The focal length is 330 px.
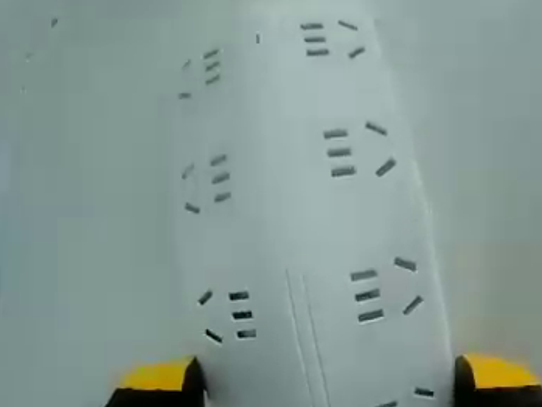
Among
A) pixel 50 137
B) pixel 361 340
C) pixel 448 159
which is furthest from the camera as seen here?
pixel 50 137

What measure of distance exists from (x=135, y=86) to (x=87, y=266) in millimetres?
98

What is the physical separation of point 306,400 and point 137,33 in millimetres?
205

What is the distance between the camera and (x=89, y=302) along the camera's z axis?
0.498ft

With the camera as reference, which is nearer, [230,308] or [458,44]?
[230,308]

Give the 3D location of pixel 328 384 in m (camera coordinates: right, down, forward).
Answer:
(0.018, 0.062, 0.100)

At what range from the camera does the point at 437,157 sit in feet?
0.41

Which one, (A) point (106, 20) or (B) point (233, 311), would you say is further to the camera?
(A) point (106, 20)

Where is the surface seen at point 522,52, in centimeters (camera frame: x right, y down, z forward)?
(12.5, -8.0, 11.9)

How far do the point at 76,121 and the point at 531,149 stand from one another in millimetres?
242

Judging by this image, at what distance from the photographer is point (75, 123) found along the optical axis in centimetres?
16.9

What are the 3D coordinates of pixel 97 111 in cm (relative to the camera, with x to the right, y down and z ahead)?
(-10.1, -5.2, 16.5)

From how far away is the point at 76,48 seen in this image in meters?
0.18

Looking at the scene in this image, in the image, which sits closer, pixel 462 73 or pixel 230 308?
pixel 230 308

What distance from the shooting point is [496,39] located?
123mm

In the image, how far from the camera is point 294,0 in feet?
0.49

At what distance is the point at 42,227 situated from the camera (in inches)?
6.55

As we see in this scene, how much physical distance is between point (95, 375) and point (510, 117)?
25.1cm

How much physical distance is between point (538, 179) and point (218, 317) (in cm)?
14.5

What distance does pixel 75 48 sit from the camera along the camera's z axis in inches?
7.11

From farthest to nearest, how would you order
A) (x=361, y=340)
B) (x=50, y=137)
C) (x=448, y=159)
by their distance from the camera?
(x=50, y=137) → (x=448, y=159) → (x=361, y=340)

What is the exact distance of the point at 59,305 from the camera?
0.16 meters
